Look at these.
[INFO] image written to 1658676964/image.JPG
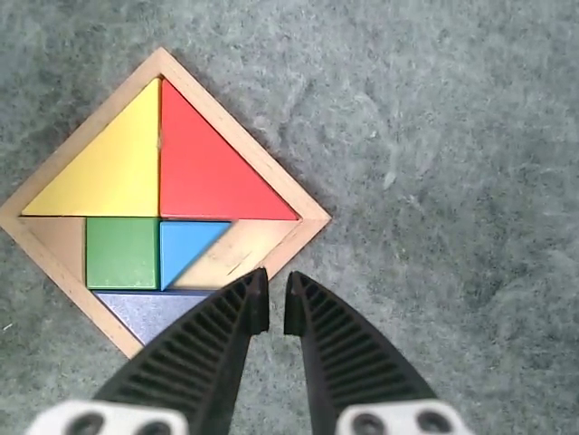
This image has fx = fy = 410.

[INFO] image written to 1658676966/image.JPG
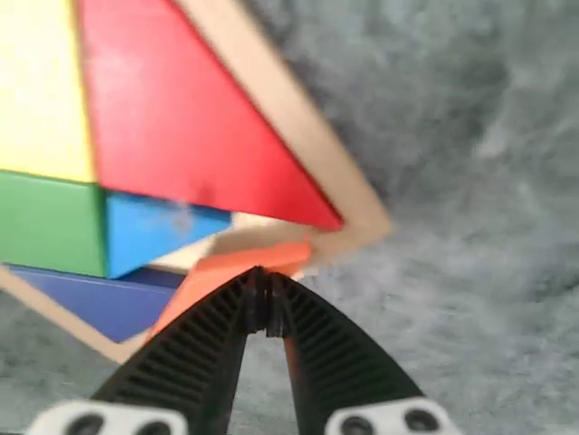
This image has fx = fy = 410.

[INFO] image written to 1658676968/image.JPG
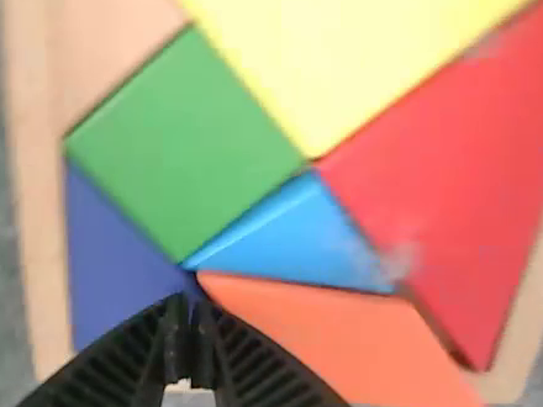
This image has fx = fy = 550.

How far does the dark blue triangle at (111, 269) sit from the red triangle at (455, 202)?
Roughly 7.8 centimeters
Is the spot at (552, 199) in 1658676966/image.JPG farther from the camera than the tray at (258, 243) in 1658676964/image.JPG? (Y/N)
N
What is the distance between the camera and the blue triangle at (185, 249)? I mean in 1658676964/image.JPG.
Roughly 20.3 centimeters
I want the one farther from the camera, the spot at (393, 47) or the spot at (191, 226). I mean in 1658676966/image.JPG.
The spot at (191, 226)
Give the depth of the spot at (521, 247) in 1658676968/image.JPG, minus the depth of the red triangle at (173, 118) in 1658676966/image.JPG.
2.5 centimeters
